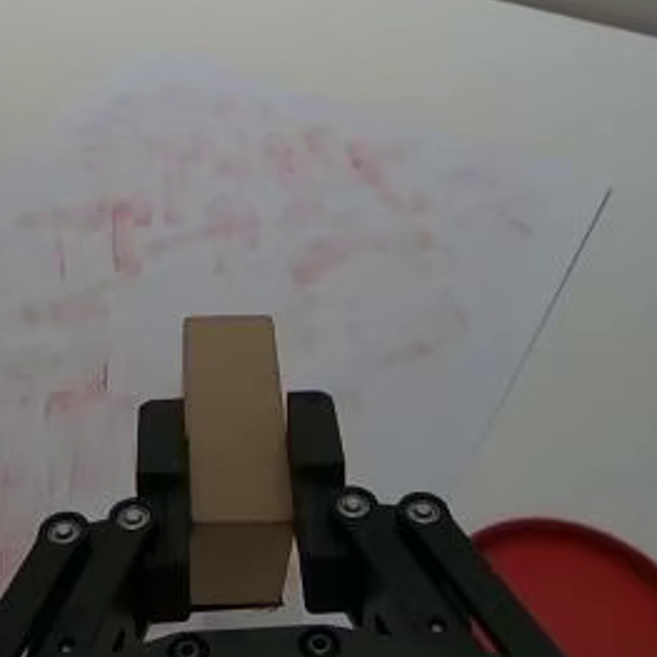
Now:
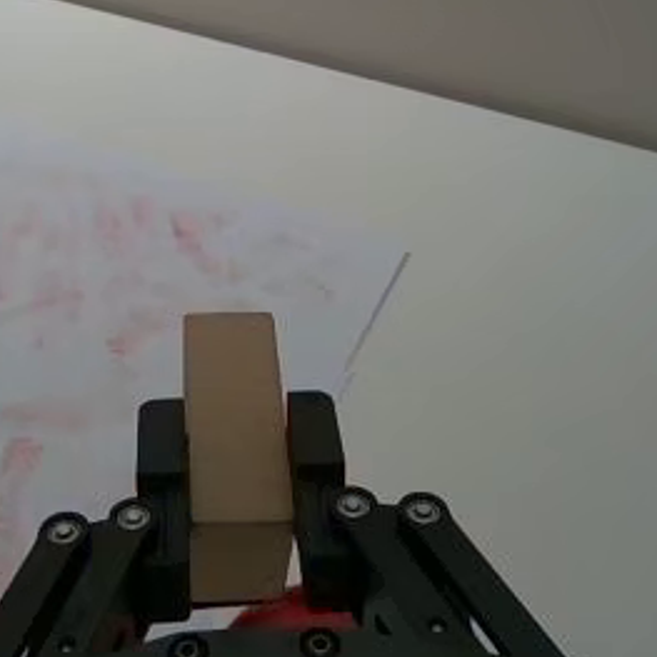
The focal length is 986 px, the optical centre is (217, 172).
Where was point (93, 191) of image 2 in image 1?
[263, 118]
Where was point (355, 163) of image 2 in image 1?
[541, 98]
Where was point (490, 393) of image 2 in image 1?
out of view
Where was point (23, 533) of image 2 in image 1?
hidden
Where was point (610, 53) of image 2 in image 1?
out of view
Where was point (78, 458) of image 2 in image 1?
hidden
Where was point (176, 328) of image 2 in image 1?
[360, 260]
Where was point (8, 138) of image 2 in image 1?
[172, 64]
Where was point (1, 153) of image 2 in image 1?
[165, 79]
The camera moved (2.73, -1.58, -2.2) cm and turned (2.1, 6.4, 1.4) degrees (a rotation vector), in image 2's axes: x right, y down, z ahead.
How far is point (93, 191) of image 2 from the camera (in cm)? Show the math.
Same point in image 1: (263, 118)
Lens distortion: small
Corrected for the turn = (263, 118) rotated by (-2.1, -6.4, -1.4) degrees = (152, 154)
Shift in x = 152 - 93 = 59 px
Pixels from centre = 152 - 217 = -65 px
Depth = (focal length × move right - pixels from centre × move ahead) / shift = (986 × 2.73 - (-65) × (-2.2)) / 59 = (2691.78 - 143) / 59 = 2548.78 / 59 = 43.2 cm
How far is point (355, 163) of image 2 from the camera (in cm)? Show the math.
Same point in image 1: (541, 98)
Lens distortion: small
Corrected for the turn = (541, 98) rotated by (-2.1, -6.4, -1.4) degrees = (421, 130)
Shift in x = 421 - 355 = 66 px
Pixels from centre = 421 - 217 = 204 px
Depth = (focal length × move right - pixels from centre × move ahead) / shift = (986 × 2.73 - 204 × (-2.2)) / 66 = (2691.78 - (-448.8)) / 66 = 3140.58 / 66 = 47.6 cm
